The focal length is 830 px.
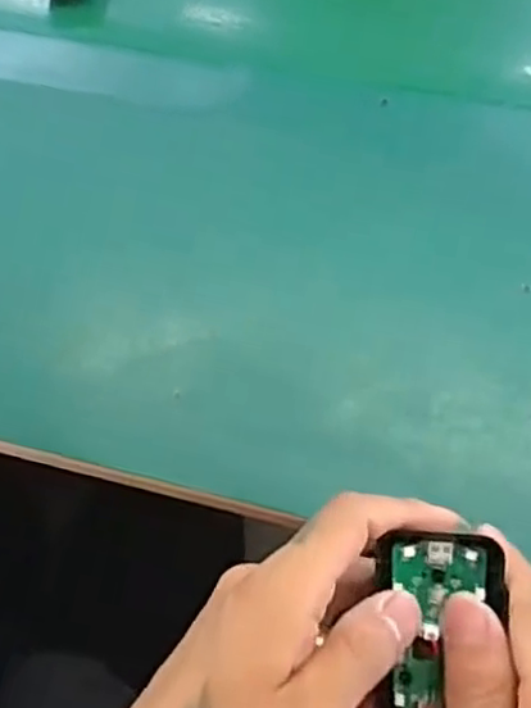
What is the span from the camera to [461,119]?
0.544m

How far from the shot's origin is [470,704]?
271 millimetres

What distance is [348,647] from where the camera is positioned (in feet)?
0.893

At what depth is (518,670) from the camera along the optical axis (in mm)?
269

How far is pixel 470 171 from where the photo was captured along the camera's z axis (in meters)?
0.546

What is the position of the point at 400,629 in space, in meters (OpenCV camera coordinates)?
(0.045, 0.092, 0.284)

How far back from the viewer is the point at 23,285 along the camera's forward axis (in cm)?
65.8

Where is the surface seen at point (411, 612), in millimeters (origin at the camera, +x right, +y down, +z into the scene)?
(49, 88, 288)

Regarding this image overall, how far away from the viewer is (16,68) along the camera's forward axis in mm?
577

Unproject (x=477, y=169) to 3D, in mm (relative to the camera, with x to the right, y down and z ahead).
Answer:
(138, -121, 543)

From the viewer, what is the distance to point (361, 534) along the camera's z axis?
0.281 m

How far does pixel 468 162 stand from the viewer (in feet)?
1.790
